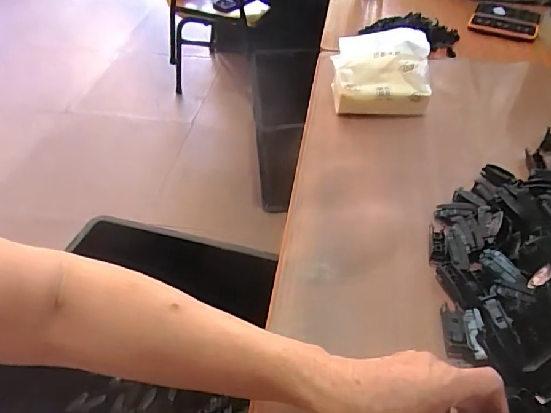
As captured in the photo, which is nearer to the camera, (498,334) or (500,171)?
(498,334)

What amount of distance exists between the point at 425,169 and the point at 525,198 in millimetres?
126

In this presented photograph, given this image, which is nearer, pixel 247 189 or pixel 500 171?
pixel 500 171

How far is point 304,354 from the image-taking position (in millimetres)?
316

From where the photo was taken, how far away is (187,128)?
170.2cm

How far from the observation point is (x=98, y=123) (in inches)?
69.98

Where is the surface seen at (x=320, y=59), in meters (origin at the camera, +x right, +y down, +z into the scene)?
(0.080, -0.263, 0.804)

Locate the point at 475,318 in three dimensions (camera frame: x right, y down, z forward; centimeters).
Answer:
(18.1, 10.2, 39.8)

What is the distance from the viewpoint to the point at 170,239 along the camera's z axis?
89.6 centimetres

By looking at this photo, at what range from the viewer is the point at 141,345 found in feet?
1.066

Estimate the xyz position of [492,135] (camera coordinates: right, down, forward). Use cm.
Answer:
(31.9, -10.5, 64.3)

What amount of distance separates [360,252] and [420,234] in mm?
71

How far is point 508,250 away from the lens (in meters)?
0.451

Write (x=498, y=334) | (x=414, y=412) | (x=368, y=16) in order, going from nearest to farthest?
1. (x=414, y=412)
2. (x=498, y=334)
3. (x=368, y=16)

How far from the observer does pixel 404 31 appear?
2.207ft

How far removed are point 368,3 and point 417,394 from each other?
0.947 meters

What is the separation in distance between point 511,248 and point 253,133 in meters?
1.156

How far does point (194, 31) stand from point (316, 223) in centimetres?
139.0

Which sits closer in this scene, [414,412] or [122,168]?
[414,412]

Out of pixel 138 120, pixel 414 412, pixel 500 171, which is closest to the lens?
pixel 414 412

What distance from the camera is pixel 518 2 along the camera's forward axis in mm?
1012

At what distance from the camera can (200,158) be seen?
162.8cm

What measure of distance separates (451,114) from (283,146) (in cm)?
54.4
